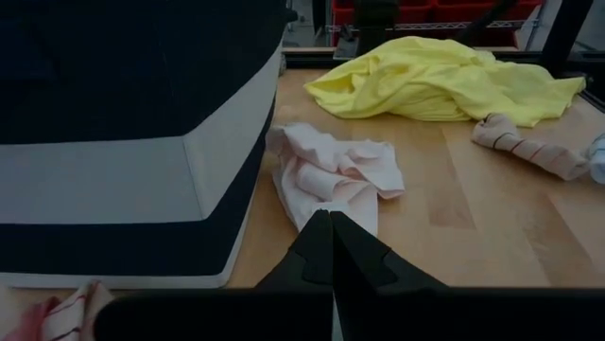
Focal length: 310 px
<question>Which way should the pink garment at (55, 320) be pushed to move it toward the middle of the photo, right or left?</question>
<answer>Right.</answer>
<question>Suppose the pink garment at (55, 320) moved straight down the image without any sideways drift. Would it end up in the right half of the frame?</question>
<answer>No.</answer>
<question>Would the cloth at (423, 79) be cut away before the middle if you cropped the photo bit by bit from its left side?</question>
<answer>No.</answer>
